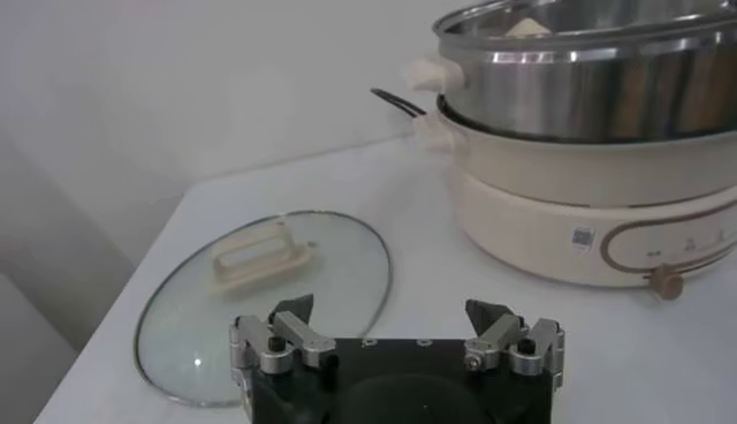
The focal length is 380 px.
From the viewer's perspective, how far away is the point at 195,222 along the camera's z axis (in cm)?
56.8

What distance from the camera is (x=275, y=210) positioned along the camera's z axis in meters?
0.56

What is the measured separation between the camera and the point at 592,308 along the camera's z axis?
32.3 cm

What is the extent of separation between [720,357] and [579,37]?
0.25m

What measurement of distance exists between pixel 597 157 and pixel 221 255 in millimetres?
344

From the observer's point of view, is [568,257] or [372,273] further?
[372,273]

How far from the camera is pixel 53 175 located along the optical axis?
661mm

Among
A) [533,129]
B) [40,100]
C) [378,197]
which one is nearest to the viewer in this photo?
[533,129]

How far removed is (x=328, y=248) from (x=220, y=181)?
0.34 metres

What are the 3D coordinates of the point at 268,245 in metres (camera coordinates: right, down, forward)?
(-0.108, 0.034, 0.400)

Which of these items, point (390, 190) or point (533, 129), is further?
point (390, 190)

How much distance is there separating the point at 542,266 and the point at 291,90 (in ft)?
1.58

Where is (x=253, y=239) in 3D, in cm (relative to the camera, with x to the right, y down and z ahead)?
(-12.3, 2.6, 39.6)

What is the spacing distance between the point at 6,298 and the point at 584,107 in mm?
835

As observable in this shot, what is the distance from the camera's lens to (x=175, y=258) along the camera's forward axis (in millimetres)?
495

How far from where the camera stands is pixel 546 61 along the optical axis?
0.25m

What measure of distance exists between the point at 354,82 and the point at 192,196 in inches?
13.35

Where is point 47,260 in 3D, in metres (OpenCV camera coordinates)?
(-0.648, 0.094, 0.751)

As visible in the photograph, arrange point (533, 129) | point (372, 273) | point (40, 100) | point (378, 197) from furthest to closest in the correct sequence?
point (40, 100) > point (378, 197) > point (372, 273) > point (533, 129)

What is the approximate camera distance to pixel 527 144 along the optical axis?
0.926 feet

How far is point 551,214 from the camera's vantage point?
311 millimetres

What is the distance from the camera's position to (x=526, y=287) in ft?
1.17
